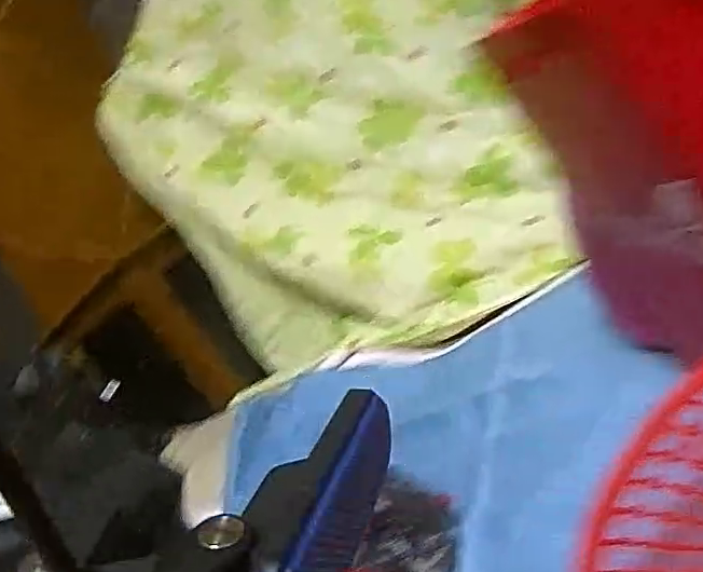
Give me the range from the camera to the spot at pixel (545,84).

34.6 centimeters

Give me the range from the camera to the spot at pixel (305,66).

127.0 centimeters

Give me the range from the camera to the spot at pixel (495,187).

112.5 centimeters

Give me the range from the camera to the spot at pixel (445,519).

55.4 centimeters

